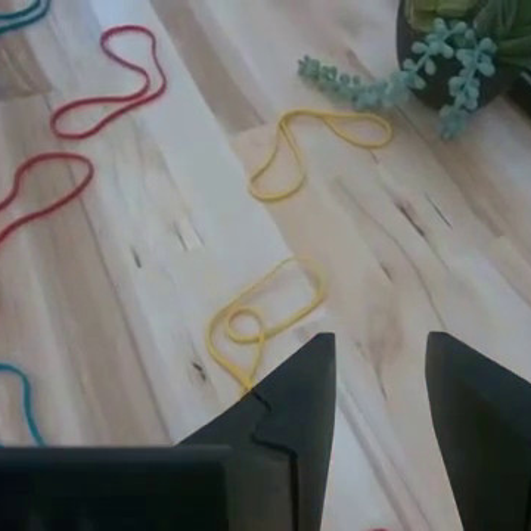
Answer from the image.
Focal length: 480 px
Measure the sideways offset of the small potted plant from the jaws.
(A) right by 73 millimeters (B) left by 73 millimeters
A
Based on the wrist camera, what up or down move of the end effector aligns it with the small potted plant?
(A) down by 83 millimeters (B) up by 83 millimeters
B
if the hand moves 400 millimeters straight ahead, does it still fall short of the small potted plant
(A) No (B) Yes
A
